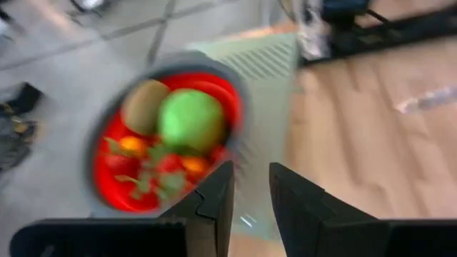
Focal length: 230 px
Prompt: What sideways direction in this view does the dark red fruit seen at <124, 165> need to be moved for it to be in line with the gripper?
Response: Right.

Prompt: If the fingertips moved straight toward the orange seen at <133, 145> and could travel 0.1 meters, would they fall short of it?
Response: Yes.

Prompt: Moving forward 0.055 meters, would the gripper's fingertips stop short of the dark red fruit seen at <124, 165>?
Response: Yes.

